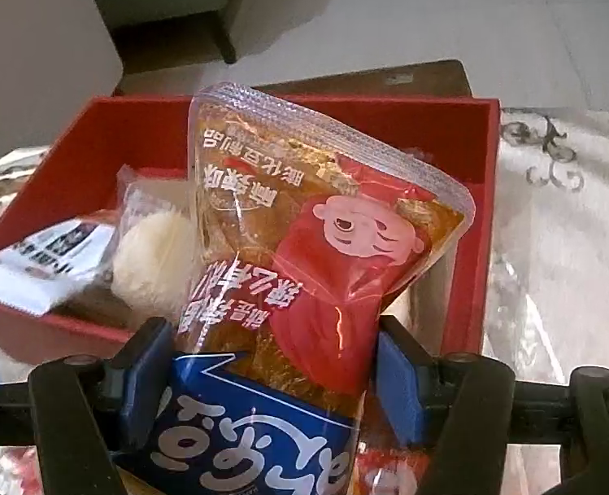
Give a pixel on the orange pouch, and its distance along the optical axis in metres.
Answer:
(305, 265), 0.132 metres

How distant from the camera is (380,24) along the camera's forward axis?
1019mm

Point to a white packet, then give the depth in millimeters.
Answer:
[48,260], 325 millimeters

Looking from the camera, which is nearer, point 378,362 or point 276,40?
point 378,362

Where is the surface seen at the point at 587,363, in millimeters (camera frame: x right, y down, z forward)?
(143, 61, 280)

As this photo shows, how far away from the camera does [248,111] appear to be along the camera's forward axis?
0.484ft

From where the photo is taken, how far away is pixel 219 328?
4.85 inches

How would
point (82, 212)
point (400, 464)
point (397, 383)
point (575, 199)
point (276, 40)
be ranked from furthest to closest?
point (276, 40)
point (82, 212)
point (575, 199)
point (400, 464)
point (397, 383)

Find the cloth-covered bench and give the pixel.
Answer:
[602,260]

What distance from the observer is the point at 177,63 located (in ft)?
3.44

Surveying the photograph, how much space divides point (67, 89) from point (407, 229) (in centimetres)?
69.4

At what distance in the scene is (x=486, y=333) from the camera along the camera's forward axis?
12.01 inches

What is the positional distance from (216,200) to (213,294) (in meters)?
0.02

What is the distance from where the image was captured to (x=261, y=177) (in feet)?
0.46

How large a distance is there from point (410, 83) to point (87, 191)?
281mm

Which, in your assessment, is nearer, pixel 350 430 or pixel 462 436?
pixel 462 436

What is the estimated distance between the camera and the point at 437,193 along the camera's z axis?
0.15 meters

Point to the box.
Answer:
(488, 212)

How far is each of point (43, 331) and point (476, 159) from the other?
0.26m

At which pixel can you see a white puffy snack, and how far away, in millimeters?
[150, 265], 309 millimeters

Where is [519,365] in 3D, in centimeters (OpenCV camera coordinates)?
(10.8, 6.1, 28.9)

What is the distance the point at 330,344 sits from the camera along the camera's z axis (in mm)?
125
